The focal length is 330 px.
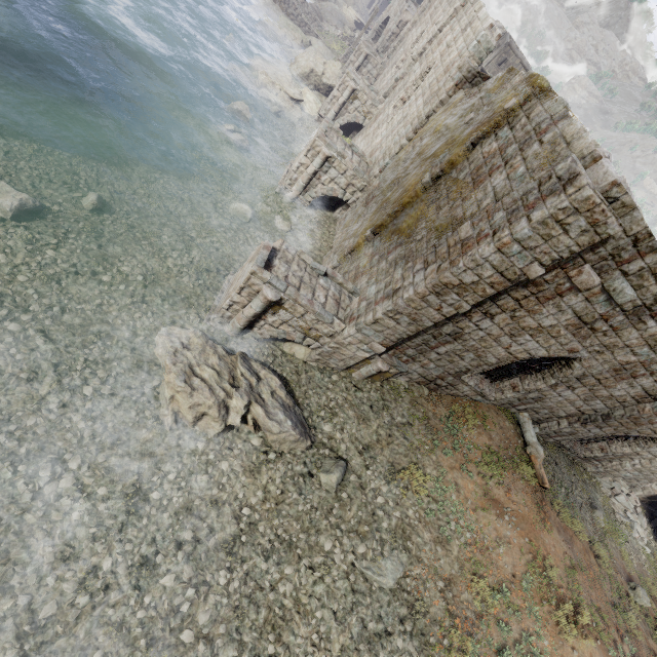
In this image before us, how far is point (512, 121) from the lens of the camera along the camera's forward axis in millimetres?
9078

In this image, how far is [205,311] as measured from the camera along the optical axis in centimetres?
1105

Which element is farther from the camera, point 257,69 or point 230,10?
point 230,10

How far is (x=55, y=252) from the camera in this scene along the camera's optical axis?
955cm

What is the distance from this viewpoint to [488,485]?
34.6ft

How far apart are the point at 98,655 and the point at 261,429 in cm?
517

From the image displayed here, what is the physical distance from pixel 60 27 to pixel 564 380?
25.3m

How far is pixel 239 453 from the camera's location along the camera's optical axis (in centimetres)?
891

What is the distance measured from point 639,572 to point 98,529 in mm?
19733

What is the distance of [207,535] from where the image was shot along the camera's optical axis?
7641mm

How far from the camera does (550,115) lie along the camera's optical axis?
8.03 metres

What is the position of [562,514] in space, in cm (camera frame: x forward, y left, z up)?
(1093, -777, -620)

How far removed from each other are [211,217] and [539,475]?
51.7 feet

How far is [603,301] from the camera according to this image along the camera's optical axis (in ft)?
26.6

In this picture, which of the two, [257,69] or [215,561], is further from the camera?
[257,69]

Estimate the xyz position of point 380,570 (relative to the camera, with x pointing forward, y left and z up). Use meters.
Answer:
(8.52, -1.34, -6.27)

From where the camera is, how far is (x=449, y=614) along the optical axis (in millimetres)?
8547

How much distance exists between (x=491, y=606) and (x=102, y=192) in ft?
57.8

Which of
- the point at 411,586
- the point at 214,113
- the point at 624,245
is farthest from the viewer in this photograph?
the point at 214,113

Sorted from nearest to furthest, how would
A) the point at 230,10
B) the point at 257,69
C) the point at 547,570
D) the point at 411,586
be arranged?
the point at 411,586 → the point at 547,570 → the point at 257,69 → the point at 230,10

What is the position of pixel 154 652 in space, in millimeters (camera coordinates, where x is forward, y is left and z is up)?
(6305, 3340, -6216)

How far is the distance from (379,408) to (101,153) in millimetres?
14221

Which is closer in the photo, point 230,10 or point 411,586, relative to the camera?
point 411,586
